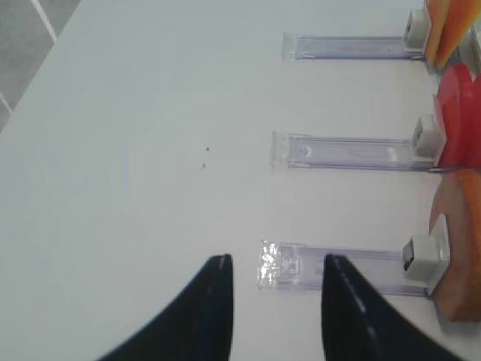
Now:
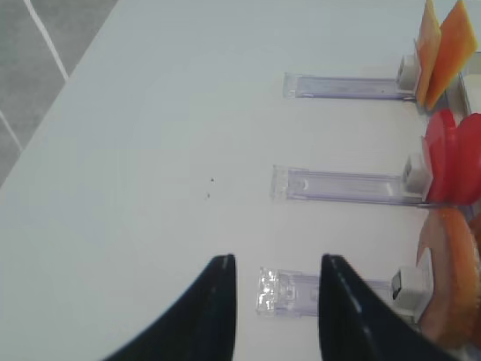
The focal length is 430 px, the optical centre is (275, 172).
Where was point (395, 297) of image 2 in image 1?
[406, 268]
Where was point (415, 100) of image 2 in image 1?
[424, 58]
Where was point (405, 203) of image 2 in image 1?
[415, 168]
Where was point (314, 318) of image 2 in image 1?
[320, 292]
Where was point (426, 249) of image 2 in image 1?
[441, 215]
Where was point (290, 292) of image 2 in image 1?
[293, 265]
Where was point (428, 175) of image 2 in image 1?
[441, 136]
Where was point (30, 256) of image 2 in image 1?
[16, 234]
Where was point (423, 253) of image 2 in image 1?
[437, 220]
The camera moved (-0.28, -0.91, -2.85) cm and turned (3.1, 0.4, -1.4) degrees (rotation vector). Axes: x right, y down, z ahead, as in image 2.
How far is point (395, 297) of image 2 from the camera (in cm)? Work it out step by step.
In image 1: (406, 268)
Lens distortion: small
With the camera's turn undone = (406, 268) rotated by (-3.1, -0.4, 1.4) degrees = (402, 296)
Shift in x = 402 - 395 = 7 px, too small to triangulate
Depth by eye ~ 32.9 cm
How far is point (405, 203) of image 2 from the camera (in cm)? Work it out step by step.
In image 1: (415, 168)
Lens distortion: small
With the camera's turn undone = (415, 168) rotated by (-3.1, -0.4, 1.4) degrees = (412, 195)
Shift in y = 195 - 203 = -8 px, too small to triangulate
Depth by eye ~ 41.2 cm
